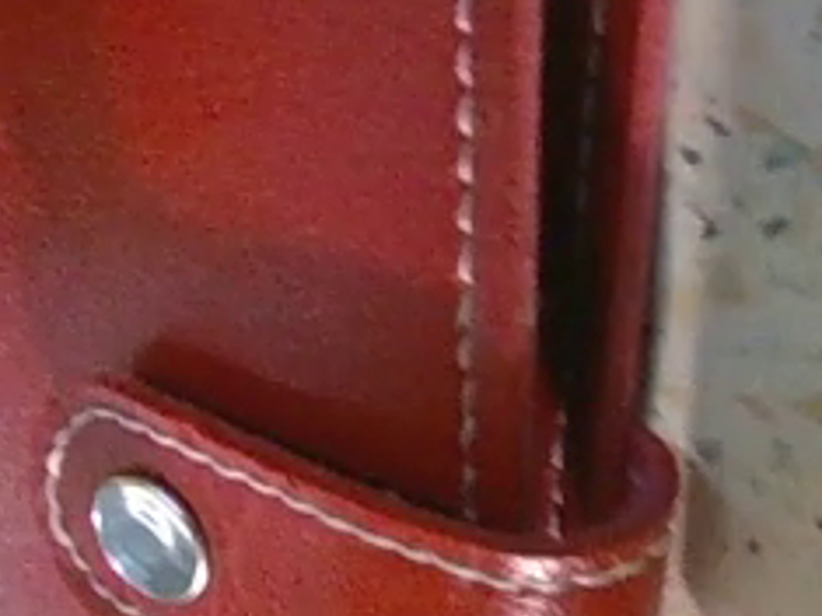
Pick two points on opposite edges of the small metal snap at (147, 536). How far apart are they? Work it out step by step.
True size ≈ 1.0 cm
Opposite edges: (97, 486), (201, 590)
Size in pixels = sqrt((201 - 97)^2 + (590 - 486)^2) = 147 px
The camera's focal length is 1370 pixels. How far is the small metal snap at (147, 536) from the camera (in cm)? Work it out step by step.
Distance = focal length * true size / size in pixels = 1370 * 1.0 / 147 = 9.3 cm
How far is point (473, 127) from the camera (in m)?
0.074
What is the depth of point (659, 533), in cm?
8.2
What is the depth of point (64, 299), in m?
0.101
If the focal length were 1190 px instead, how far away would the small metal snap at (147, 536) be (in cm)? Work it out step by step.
Distance = focal length * true size / size in pixels = 1190 * 1.0 / 147 = 8.1 cm
